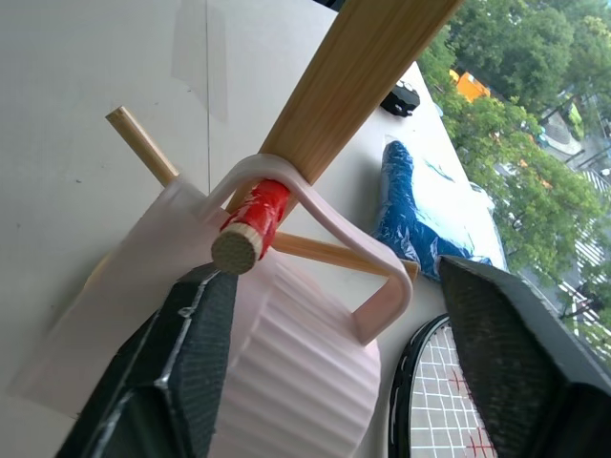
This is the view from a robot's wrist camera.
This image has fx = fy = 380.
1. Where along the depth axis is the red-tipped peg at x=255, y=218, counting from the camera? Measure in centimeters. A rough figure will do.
Its depth is about 8 centimeters.
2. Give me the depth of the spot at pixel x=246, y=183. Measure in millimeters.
120 millimeters or so.
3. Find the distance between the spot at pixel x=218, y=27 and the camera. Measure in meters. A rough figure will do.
0.42 meters.
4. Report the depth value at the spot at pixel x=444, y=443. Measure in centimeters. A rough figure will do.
26 centimeters.
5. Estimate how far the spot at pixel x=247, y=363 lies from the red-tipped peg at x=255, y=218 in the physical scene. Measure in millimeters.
Around 60 millimeters.
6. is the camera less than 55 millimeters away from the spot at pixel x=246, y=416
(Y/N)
N
